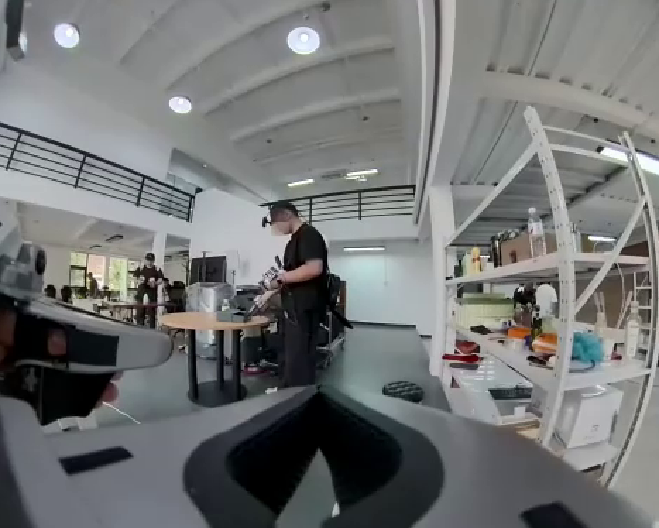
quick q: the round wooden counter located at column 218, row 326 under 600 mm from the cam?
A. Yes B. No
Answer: B
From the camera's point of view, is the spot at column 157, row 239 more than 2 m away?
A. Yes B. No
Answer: A
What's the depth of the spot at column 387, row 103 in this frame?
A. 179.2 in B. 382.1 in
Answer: A
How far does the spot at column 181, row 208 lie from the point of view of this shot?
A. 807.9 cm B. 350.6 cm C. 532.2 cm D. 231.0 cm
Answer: C
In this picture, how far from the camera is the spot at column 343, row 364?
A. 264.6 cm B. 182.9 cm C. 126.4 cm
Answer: A
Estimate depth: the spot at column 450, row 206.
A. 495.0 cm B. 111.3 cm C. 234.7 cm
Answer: C
